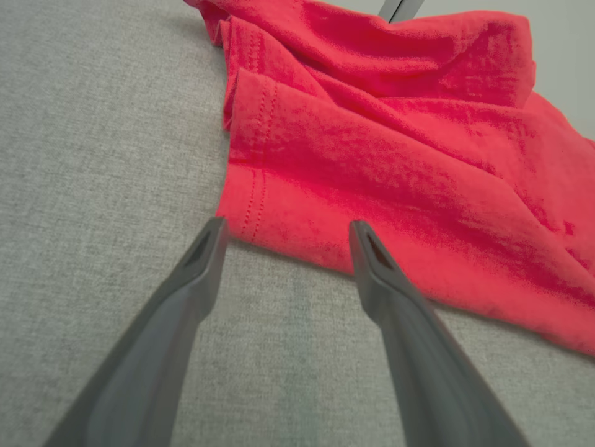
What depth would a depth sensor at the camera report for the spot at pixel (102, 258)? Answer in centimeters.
Along the camera's viewing axis, the spot at pixel (102, 258) is 11.2 cm out.

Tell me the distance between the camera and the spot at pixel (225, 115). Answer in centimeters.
From the viewpoint of this photo, the spot at pixel (225, 115) is 15.8 cm away.

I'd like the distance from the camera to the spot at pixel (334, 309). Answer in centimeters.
The camera sees the spot at pixel (334, 309) at a depth of 13.7 cm.

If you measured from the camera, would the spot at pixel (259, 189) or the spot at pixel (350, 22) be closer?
Of the spot at pixel (259, 189) and the spot at pixel (350, 22), the shallower in depth is the spot at pixel (259, 189).

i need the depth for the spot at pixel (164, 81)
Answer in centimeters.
The spot at pixel (164, 81) has a depth from the camera of 16.4 cm.

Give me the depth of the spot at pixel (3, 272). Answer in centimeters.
The camera is separated from the spot at pixel (3, 272) by 9.8 cm.

